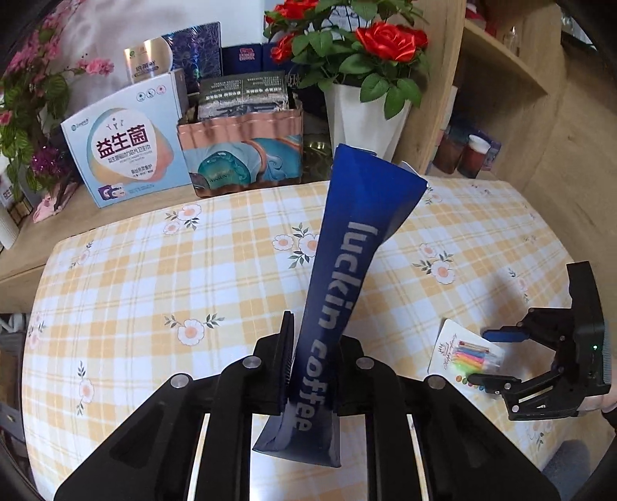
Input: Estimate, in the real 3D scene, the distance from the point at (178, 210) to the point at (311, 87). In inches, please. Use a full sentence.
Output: Measured in 3D, the distance from the point at (178, 210) to the point at (311, 87) is 16.5 in.
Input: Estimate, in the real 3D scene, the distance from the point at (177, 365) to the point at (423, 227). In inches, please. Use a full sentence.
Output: Measured in 3D, the distance from the point at (177, 365) to the point at (423, 227) is 14.5 in.
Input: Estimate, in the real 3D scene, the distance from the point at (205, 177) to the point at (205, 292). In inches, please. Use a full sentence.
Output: Measured in 3D, the distance from the point at (205, 177) to the point at (205, 292) is 8.3 in.
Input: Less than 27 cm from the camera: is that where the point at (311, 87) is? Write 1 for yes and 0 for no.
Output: 0
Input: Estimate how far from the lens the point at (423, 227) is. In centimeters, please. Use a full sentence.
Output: Along the camera's viewing axis, the point at (423, 227) is 33.2 cm out.
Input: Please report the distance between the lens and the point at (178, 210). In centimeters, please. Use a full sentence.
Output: The point at (178, 210) has a depth from the camera of 33.3 cm.
